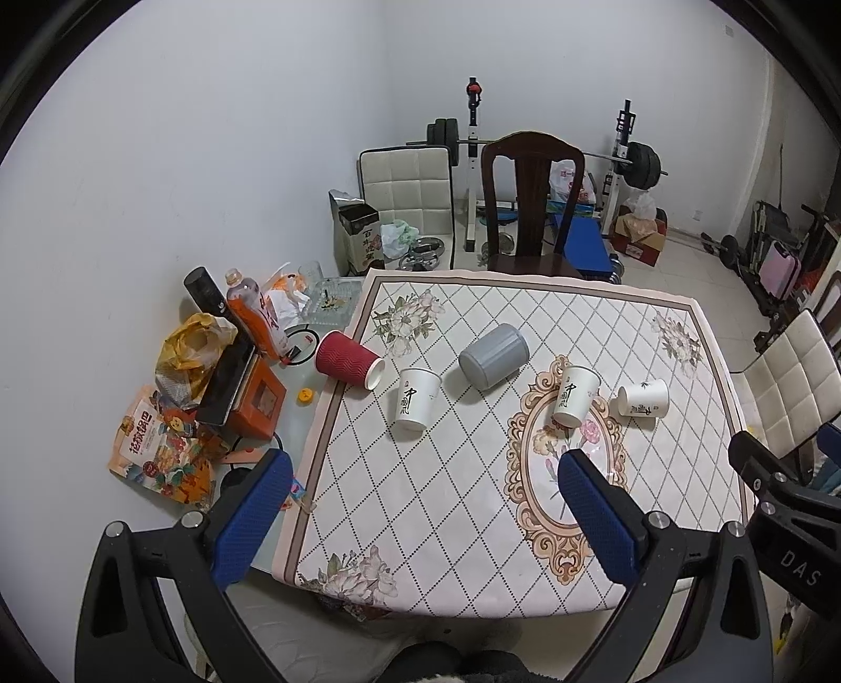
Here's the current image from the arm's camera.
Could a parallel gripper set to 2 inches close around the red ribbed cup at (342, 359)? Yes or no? no
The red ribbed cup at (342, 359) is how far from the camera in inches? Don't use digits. twenty-two inches
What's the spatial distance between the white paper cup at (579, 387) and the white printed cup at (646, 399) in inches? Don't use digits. five inches
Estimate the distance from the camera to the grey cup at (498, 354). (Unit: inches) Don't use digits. twenty-one inches
